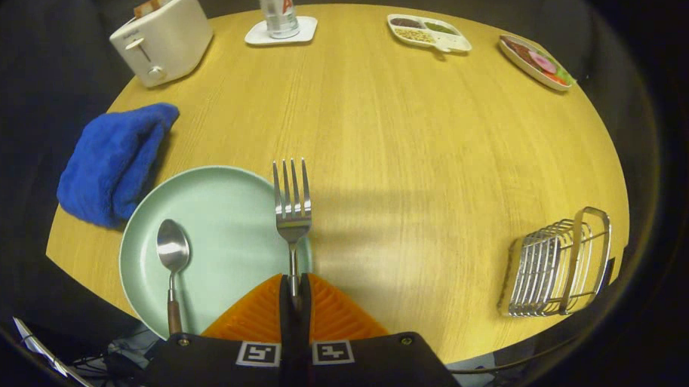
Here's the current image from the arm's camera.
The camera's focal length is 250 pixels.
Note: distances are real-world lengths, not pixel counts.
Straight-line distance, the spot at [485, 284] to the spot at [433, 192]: 12.4 cm.
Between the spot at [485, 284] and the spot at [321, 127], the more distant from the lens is the spot at [321, 127].
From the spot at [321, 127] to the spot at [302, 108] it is 4.5 cm.
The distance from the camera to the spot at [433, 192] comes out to 24.4 cm.
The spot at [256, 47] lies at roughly 37.1 cm from the camera.
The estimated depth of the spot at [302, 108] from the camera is 29.3 cm.
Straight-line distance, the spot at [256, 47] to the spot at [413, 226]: 44.3 cm.
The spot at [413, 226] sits 22.9 cm from the camera.
